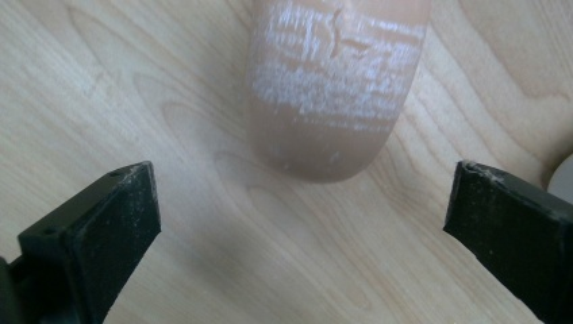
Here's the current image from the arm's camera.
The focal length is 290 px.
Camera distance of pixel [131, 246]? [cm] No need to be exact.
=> 7 centimeters
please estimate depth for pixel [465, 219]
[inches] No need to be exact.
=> 3 inches
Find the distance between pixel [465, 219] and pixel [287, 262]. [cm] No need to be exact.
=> 9 centimeters
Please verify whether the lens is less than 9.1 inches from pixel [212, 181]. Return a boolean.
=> true
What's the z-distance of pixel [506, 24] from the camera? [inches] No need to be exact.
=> 4 inches
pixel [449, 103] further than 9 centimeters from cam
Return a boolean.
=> true
